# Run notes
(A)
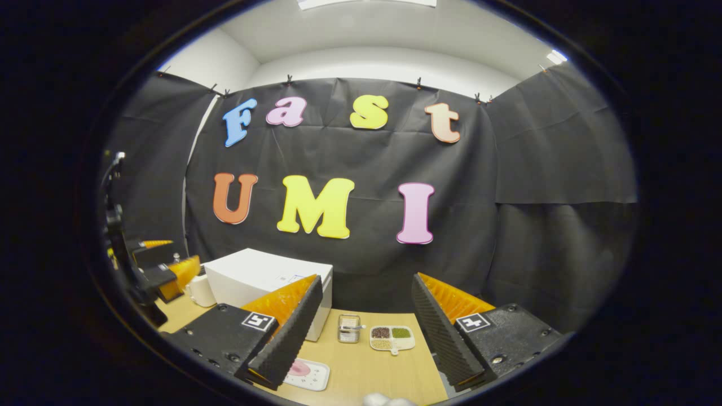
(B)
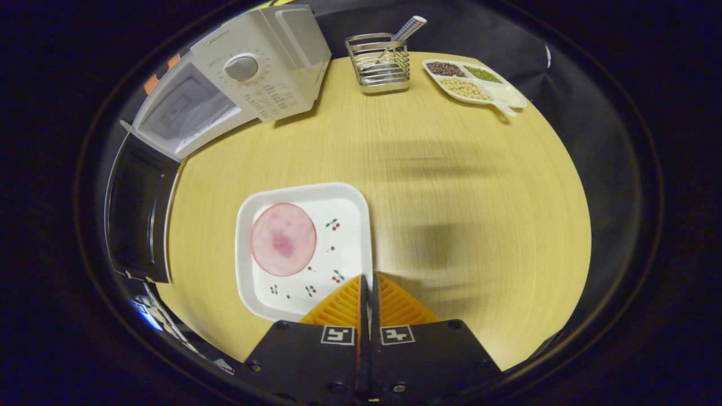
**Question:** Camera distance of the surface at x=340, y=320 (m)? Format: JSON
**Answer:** {"answer_m": 0.082}

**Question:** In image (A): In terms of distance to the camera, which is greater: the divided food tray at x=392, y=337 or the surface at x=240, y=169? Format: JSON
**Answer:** {"answer": "surface at x=240, y=169"}

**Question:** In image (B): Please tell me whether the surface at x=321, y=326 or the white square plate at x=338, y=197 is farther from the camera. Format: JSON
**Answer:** {"answer": "white square plate at x=338, y=197"}

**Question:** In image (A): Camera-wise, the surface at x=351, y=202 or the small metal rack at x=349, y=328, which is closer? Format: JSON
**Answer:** {"answer": "small metal rack at x=349, y=328"}

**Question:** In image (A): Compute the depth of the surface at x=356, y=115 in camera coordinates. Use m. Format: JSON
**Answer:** {"answer_m": 0.840}

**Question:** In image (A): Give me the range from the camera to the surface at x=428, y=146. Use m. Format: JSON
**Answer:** {"answer_m": 0.797}

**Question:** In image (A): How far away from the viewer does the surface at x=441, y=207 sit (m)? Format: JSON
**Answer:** {"answer_m": 0.790}

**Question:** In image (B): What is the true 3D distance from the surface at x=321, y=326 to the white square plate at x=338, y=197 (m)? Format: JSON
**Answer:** {"answer_m": 0.131}

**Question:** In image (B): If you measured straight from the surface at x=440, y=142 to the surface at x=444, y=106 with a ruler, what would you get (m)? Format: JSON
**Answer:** {"answer_m": 0.078}

